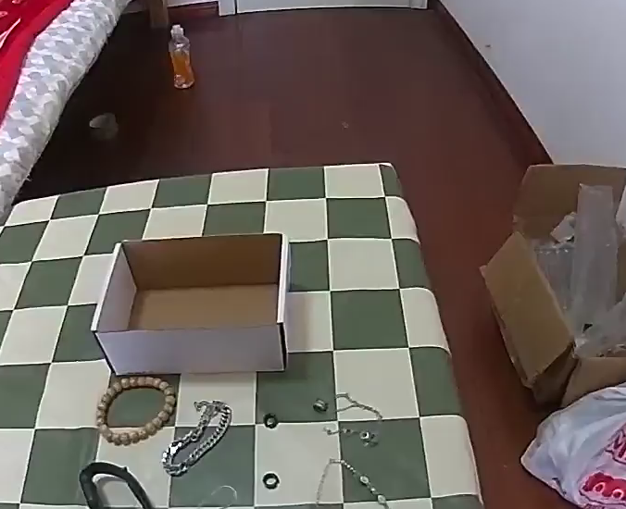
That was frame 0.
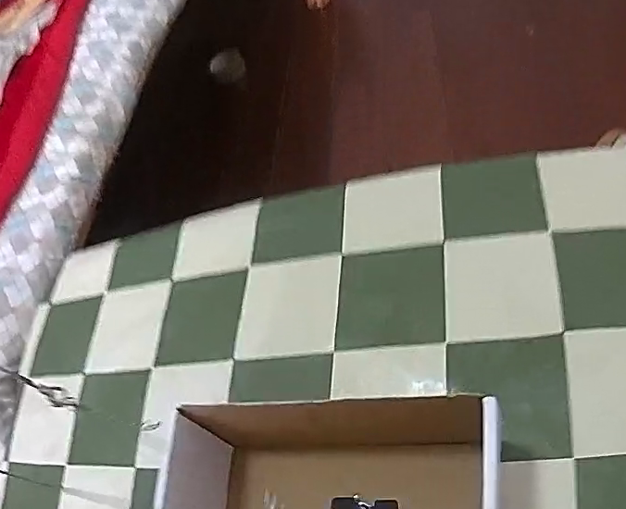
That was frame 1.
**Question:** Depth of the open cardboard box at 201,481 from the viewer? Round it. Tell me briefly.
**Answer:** I'd estimate 32 cm.

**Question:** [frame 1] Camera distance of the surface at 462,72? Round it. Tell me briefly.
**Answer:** It's 119 cm away.

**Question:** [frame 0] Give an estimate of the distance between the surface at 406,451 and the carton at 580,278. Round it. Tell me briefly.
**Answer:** Straight line: 73 cm.

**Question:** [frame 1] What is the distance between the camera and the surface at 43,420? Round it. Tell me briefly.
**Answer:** The camera is 45 cm from the surface at 43,420.

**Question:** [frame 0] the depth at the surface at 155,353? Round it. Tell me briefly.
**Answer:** Estimated at 52 cm.

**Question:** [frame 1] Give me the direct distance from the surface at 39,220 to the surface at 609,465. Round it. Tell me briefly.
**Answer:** About 63 cm.

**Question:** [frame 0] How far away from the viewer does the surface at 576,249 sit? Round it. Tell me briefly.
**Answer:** Roughly 105 cm from the viewpoint.

